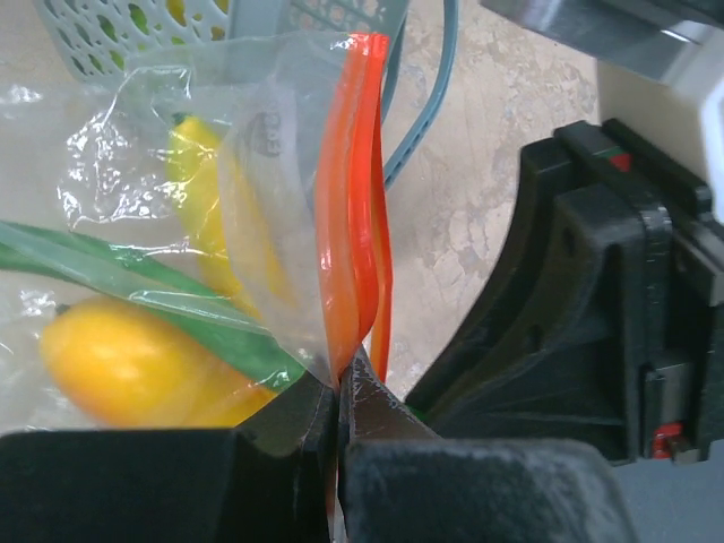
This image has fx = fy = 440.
(1) Looking at this photo, what's the depth of the spot at pixel (706, 251)? Answer in meters.
Solution: 0.091
(2) How far into the scene is the spot at pixel (575, 218), counting from the camera? Answer in meters.
Solution: 0.105
(3) what is distance between the spot at pixel (672, 360) and the spot at pixel (575, 218)
Answer in meters.
Solution: 0.050
(4) quick check: the spot at pixel (25, 517) or the spot at pixel (389, 380) closer to cam?
Solution: spot at pixel (25, 517)
